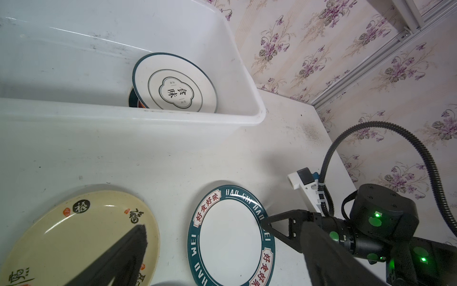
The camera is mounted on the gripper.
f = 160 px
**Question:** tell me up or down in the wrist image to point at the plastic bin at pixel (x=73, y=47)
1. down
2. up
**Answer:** 2.

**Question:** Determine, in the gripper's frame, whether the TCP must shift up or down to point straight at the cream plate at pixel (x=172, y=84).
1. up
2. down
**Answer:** 1.

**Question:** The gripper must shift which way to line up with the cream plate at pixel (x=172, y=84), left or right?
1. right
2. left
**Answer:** 2.

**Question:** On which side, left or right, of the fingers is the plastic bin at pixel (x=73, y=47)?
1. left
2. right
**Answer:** 1.

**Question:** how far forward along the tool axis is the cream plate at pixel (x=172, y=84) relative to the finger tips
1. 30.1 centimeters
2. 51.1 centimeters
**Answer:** 1.

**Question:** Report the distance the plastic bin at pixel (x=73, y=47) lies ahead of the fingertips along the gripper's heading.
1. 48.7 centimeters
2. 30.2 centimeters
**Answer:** 2.

